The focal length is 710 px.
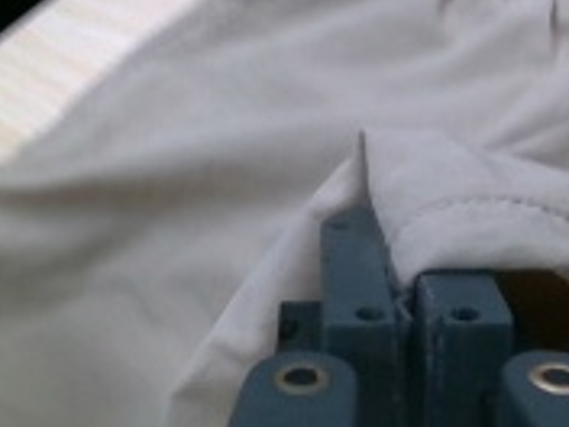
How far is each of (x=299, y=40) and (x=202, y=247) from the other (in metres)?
0.114

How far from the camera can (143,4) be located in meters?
0.450

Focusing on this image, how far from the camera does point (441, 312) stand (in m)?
0.081

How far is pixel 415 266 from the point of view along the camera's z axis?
0.312 ft

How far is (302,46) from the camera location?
316mm

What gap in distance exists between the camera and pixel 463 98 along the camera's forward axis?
24.8 centimetres

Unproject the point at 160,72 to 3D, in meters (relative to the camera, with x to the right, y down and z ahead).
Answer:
(-0.061, -0.069, 0.350)

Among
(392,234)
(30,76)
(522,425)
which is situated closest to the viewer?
(522,425)

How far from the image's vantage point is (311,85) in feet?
0.966

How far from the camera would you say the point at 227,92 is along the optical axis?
316mm

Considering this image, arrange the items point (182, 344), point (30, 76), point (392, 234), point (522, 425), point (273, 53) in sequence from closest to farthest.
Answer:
point (522, 425)
point (392, 234)
point (182, 344)
point (273, 53)
point (30, 76)

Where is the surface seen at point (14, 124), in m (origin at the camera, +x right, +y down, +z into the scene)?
(-0.152, -0.050, 0.408)

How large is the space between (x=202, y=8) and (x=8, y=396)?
0.218 metres

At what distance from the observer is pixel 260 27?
1.117ft

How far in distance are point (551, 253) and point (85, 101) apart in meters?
0.304

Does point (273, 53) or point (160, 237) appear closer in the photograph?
point (160, 237)

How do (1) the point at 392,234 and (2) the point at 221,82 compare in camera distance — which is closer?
(1) the point at 392,234

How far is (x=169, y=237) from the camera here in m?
0.268

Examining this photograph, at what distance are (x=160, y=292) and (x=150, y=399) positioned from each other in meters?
0.043

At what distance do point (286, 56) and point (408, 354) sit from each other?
0.246m

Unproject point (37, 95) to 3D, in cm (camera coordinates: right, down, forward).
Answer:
(-14.4, -6.9, 42.2)

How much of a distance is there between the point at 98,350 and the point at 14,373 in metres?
0.035

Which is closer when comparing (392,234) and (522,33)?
(392,234)
